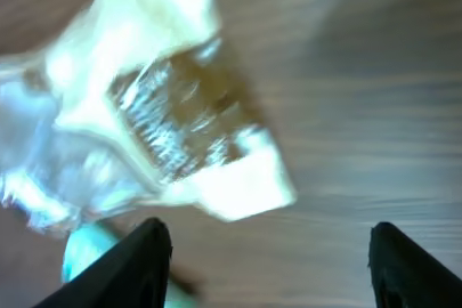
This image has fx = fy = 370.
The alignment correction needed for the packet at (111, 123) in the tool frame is 9.3 centimetres to the left and 2.3 centimetres down.
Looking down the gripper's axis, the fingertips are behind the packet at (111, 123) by 10.8 centimetres.
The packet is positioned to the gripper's left.
